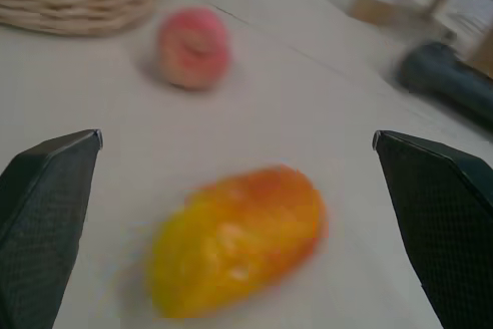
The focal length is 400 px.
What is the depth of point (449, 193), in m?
0.072
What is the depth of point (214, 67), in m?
0.304
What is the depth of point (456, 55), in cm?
42.5
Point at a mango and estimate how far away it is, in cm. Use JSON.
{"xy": [236, 242], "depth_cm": 17.9}
